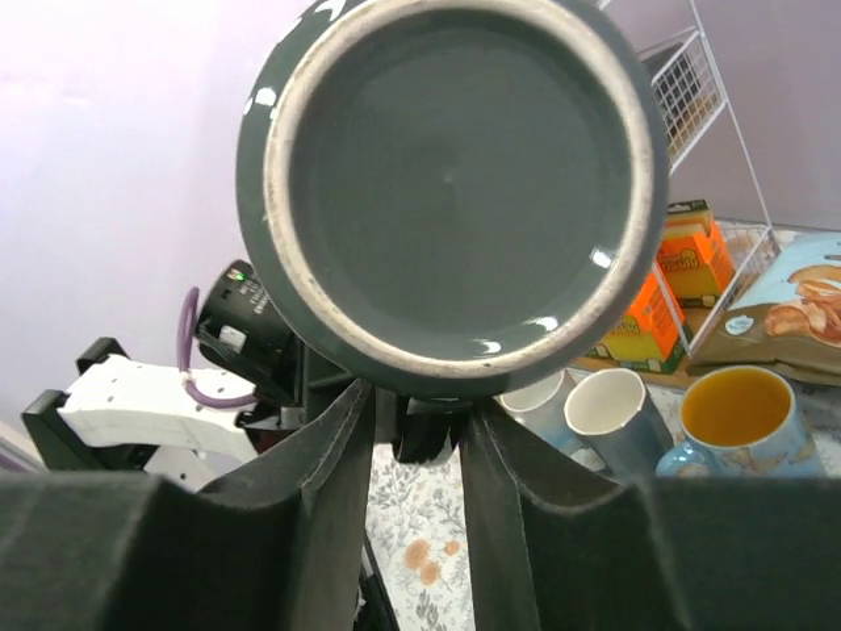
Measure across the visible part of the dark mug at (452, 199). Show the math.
Actual span ≈ 9.2 cm
Edges: (238, 199), (665, 199)
Span in pixels = 665 - 238 = 427 px
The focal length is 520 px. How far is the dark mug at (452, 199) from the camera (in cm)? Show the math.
Distance from the camera = focal length * actual span / span in pixels = 520 * 9.2 / 427 = 11.2 cm
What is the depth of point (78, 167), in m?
0.690
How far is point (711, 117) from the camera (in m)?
0.506
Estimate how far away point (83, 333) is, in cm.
74.4
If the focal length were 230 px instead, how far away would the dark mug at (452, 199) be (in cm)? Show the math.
Distance from the camera = focal length * actual span / span in pixels = 230 * 9.2 / 427 = 5.0 cm
